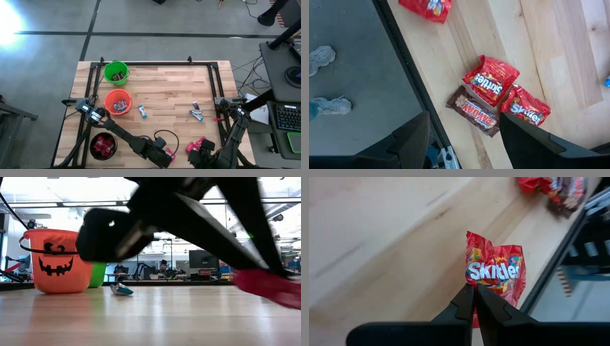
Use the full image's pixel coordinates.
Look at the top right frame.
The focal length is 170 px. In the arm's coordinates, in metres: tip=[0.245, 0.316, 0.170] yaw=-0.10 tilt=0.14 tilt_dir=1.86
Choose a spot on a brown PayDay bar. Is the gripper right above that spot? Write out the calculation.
Brown PayDay bar: at (473, 110)
Spot straight below the gripper: (465, 81)
Gap right in the picture ≈ 0.013 m
Gap up in the picture ≈ -0.045 m
Picture right, in the arm's axes = (cos(yaw), sin(yaw)) = (cos(-0.10), sin(-0.10)) = (0.995, -0.100)
Picture up, in the arm's axes = (-sin(yaw), cos(yaw)) = (0.100, 0.995)
Move = gap right × picture right + gap up × picture up = 0.013 × (0.995, -0.100) + (-0.045) × (0.100, 0.995) = (0.008, -0.046) m
Goal = tip + move = (0.245, 0.316) + (0.008, -0.046) = (0.253, 0.270) m
Length of the move = √(0.008² + (-0.046)²) = 0.047 m
Lined up (within 0.02 m)? 0.047 ≥ 0.02, so no
